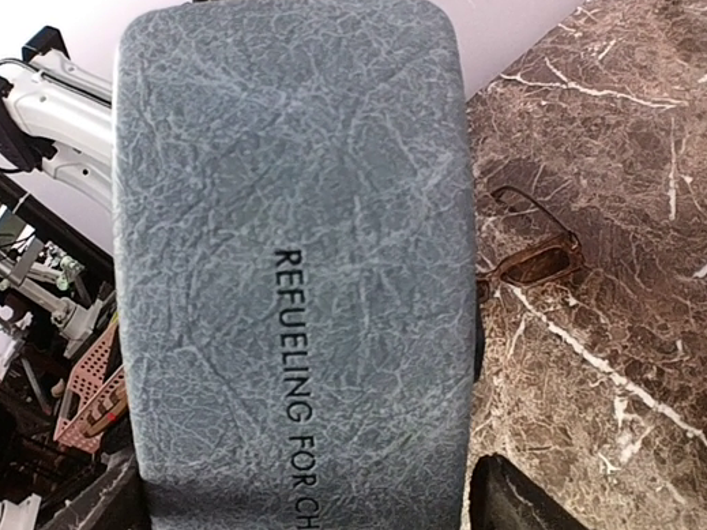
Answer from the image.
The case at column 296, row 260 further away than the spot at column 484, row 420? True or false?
False

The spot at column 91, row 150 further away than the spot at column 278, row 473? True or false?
True

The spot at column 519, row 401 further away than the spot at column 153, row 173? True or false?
True

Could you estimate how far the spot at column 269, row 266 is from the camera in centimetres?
Maybe 8 cm.

